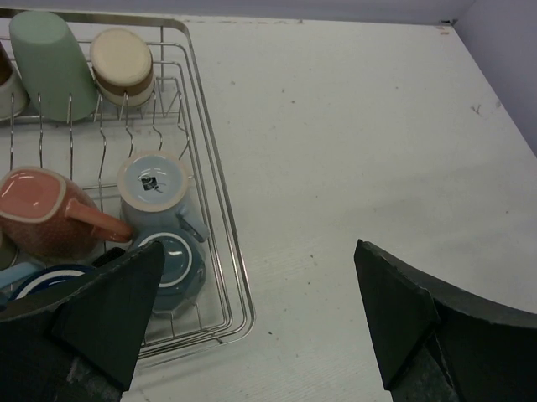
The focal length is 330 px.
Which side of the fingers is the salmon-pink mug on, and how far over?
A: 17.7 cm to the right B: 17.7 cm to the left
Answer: B
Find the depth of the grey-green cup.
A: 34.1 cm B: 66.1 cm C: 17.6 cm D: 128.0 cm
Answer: A
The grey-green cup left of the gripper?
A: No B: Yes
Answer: B
